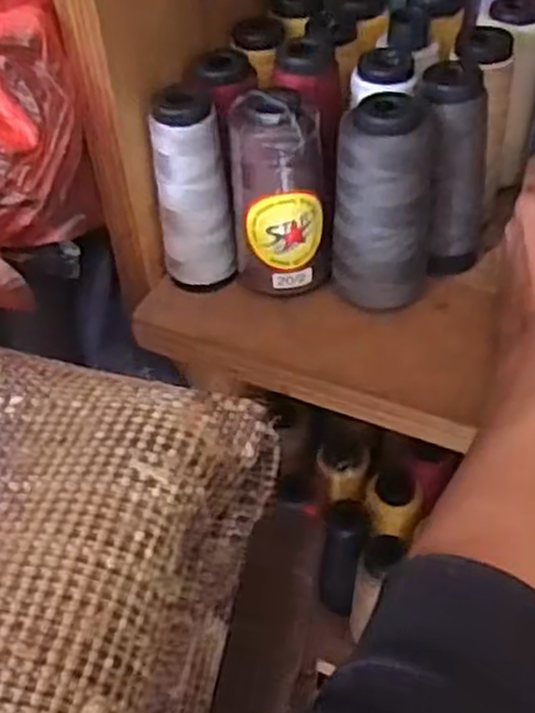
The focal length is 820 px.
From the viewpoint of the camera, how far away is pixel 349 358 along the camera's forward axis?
428 millimetres

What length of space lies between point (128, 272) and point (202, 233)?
0.053m

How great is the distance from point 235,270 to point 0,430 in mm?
248

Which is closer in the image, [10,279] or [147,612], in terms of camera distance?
[147,612]

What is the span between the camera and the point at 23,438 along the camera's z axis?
24.0cm

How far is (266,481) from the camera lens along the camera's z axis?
27.4 cm

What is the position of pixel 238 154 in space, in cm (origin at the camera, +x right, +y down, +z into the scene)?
(-1.5, -10.3, 41.6)

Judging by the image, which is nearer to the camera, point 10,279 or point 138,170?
point 10,279

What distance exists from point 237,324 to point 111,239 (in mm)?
89

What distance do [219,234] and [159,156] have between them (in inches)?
2.25

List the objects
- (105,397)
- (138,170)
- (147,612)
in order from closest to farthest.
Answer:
(147,612) → (105,397) → (138,170)

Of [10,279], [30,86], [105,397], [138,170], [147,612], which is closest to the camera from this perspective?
[147,612]

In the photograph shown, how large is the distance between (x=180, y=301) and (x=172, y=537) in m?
0.259

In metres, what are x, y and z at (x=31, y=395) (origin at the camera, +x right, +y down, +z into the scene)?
(-0.072, 0.012, 0.252)

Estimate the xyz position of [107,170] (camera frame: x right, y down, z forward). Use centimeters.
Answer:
(-8.4, -9.8, 43.3)

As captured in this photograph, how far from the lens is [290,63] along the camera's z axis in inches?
16.88

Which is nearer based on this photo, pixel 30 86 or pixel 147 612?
pixel 147 612

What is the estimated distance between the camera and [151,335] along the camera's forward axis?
461 millimetres

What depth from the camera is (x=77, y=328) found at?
48.6 centimetres

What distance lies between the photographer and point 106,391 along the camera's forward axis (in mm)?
251

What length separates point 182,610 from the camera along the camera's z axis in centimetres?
24.9

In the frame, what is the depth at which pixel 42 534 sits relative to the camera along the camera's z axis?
0.696 ft

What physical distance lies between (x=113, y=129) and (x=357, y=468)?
34.8 cm
